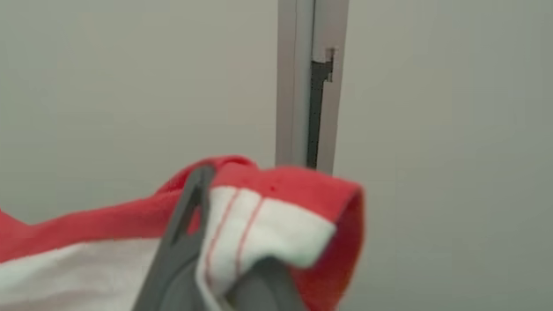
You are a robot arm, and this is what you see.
depth of the metal post at 311,3 (meters)	0.428
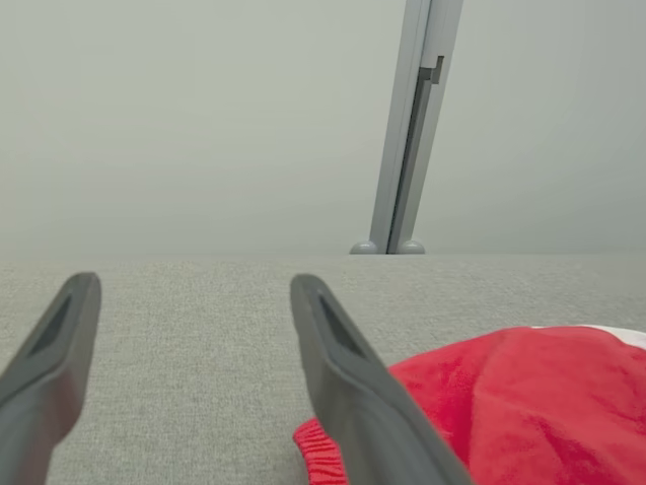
depth of the garment at 626,473 (meters)	0.224
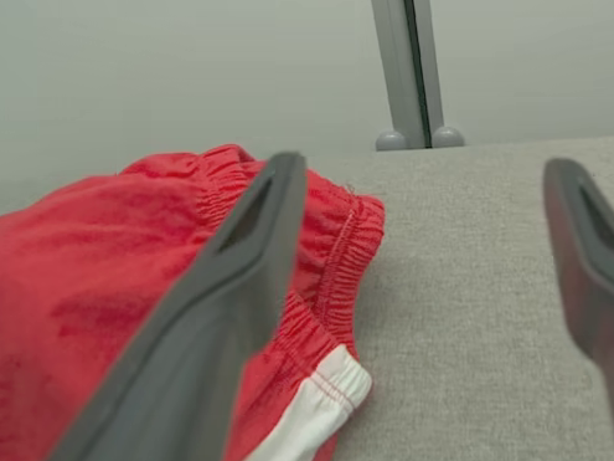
depth of the red mound at 48,334 (meters)	0.198
